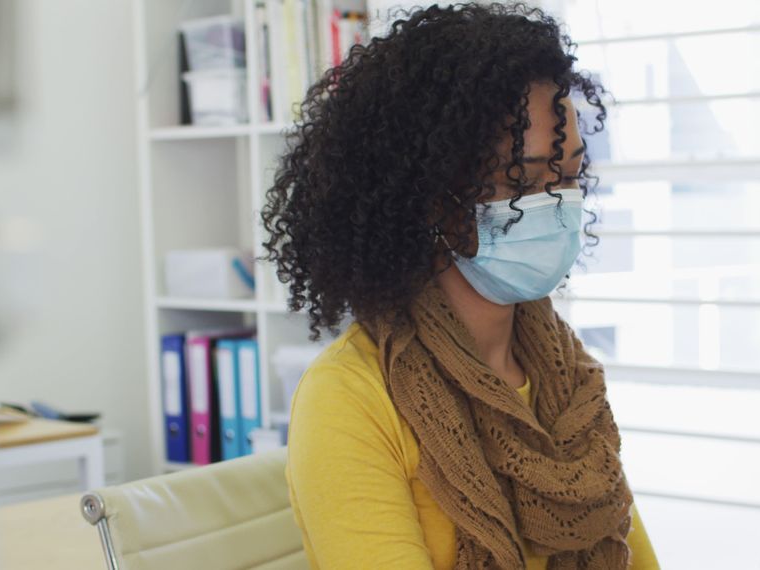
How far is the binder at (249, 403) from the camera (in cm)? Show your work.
Endpoints: (246, 338), (251, 453)
Physical size ≈ 30.0 cm
Size in the image = √((251 − 246)² + (453 − 338)²) = 115 px
Focal length ≈ 1050 px
Distance = focal length × physical size / size in the image = 1050 × 30.0 / 115 = 273.9 cm
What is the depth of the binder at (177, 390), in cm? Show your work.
Endpoints: (171, 333), (178, 463)
Physical size ≈ 35.5 cm
Size in the image = √((178 − 171)² + (463 − 333)²) = 130 px
Distance = focal length × physical size / size in the image = 1050 × 35.5 / 130 = 286.7 cm
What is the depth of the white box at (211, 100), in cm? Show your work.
Endpoints: (186, 97), (247, 97)
Physical size ≈ 15.8 cm
Size in the image = 247 − 186 = 61 px
Distance = focal length × physical size / size in the image = 1050 × 15.8 / 61 = 272.0 cm
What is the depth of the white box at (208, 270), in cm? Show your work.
Endpoints: (163, 274), (253, 275)
Physical size ≈ 24.4 cm
Size in the image = √((253 − 163)² + (275 − 274)²) = 90 px
Distance = focal length × physical size / size in the image = 1050 × 24.4 / 90 = 284.7 cm
